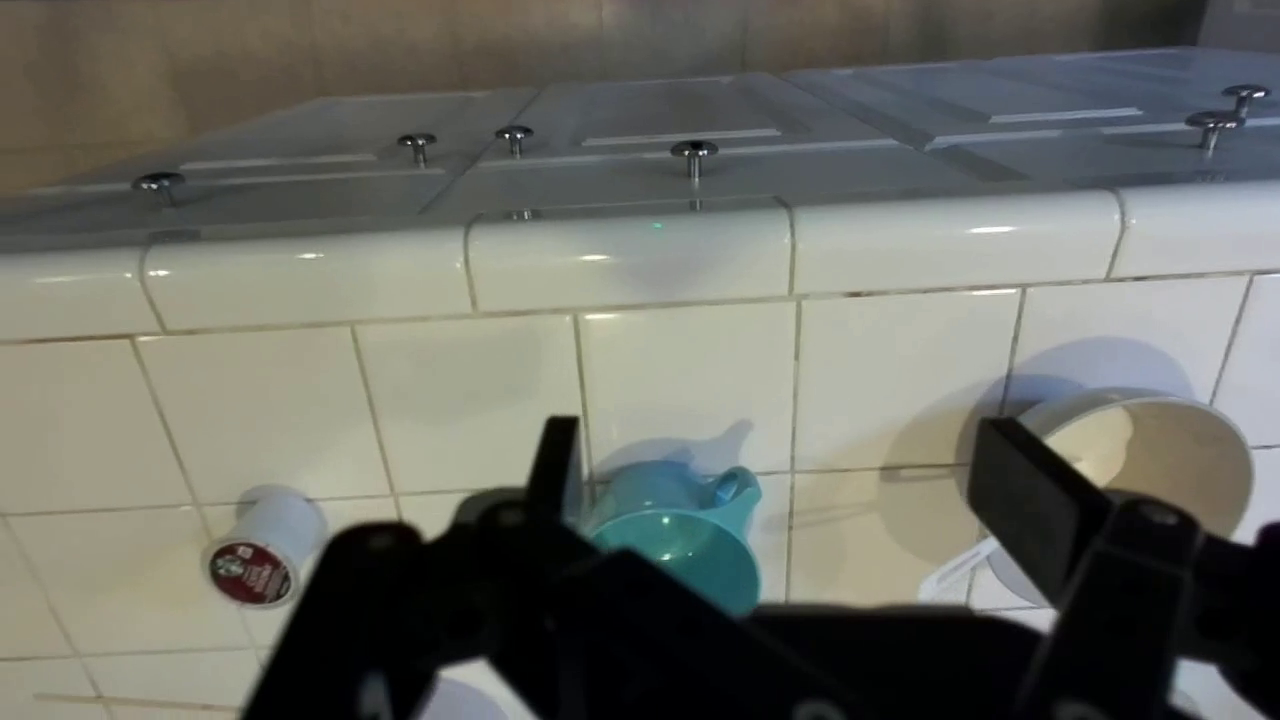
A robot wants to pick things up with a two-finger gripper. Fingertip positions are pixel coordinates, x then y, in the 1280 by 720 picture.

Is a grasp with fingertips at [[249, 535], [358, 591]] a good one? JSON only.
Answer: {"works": false, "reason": "finger_hits_object"}

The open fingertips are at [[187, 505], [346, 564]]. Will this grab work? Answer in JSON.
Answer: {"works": true}

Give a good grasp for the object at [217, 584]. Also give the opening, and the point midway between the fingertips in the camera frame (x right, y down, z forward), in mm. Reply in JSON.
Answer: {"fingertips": [[211, 505], [327, 560]], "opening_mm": 66, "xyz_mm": [-201, 93, 396]}

